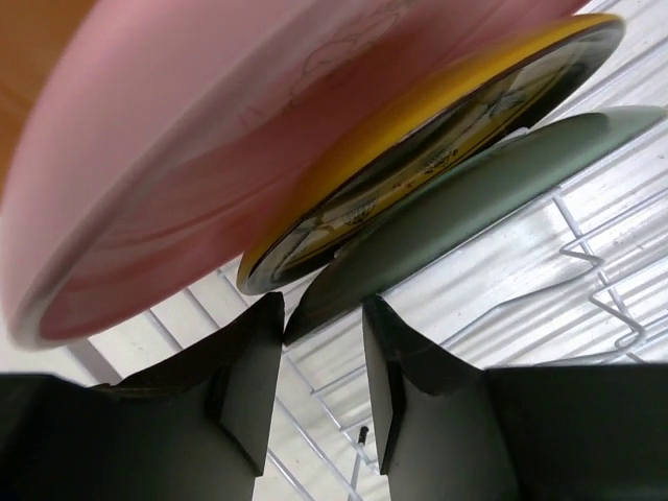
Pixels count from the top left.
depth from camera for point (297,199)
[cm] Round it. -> Around 10cm.
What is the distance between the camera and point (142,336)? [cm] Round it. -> 27cm, roughly.
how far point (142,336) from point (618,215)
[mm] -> The distance is about 300mm.
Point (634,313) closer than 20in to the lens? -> yes
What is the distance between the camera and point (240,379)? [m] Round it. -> Close to 0.09m.
